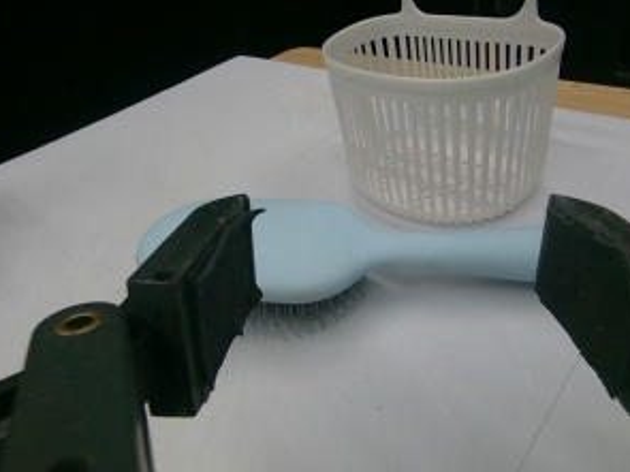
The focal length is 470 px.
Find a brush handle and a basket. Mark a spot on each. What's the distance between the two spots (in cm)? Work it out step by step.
Brush handle: pixel (487, 253), depth ≈ 21.7 cm
Basket: pixel (432, 178), depth ≈ 24.8 cm
Gap in the image plane ≈ 4.3 cm
Depth gap = 24.8 − 21.7 = 3.1 cm
Total distance = √(gap in the image plane² + depth gap²) = √(4.3² + 3.1²) = 5.3 cm
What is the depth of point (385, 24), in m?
0.310
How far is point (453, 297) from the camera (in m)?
0.231
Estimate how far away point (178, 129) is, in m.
0.449
